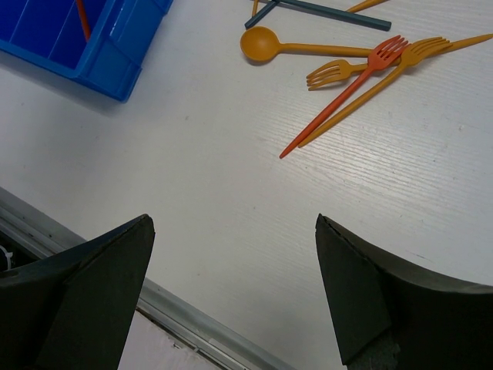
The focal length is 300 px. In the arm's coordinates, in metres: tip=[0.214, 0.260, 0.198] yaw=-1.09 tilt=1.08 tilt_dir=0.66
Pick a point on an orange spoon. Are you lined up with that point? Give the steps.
Orange spoon: pixel (262, 44)
Spot straight below the gripper: (296, 232)
Gap right in the picture ≈ -0.032 m
Gap up in the picture ≈ 0.217 m
Picture right, in the arm's axes = (cos(yaw), sin(yaw)) = (cos(-1.09), sin(-1.09)) = (0.462, -0.887)
Picture up, in the arm's axes = (-sin(yaw), cos(yaw)) = (0.887, 0.462)
Move = gap right × picture right + gap up × picture up = -0.032 × (0.462, -0.887) + 0.217 × (0.887, 0.462) = (0.178, 0.129) m
New position = tip + move = (0.214, 0.260) + (0.178, 0.129) = (0.392, 0.389) m
Length of the move = √(0.178² + 0.129²) = 0.220 m
Lined up (within 0.02 m)? 0.220 ≥ 0.02, so no
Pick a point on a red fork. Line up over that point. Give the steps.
Red fork: pixel (347, 92)
Spot straight below the gripper: (296, 232)
Gap right in the picture ≈ 0.058 m
Gap up in the picture ≈ 0.147 m
Picture right, in the arm's axes = (cos(yaw), sin(yaw)) = (cos(-1.09), sin(-1.09)) = (0.462, -0.887)
Picture up, in the arm's axes = (-sin(yaw), cos(yaw)) = (0.887, 0.462)
Move = gap right × picture right + gap up × picture up = 0.058 × (0.462, -0.887) + 0.147 × (0.887, 0.462) = (0.157, 0.016) m
New position = tip + move = (0.214, 0.260) + (0.157, 0.016) = (0.371, 0.276) m
Length of the move = √(0.157² + 0.016²) = 0.158 m
Lined up to begin with (within 0.02 m)? 0.158 ≥ 0.02, so no
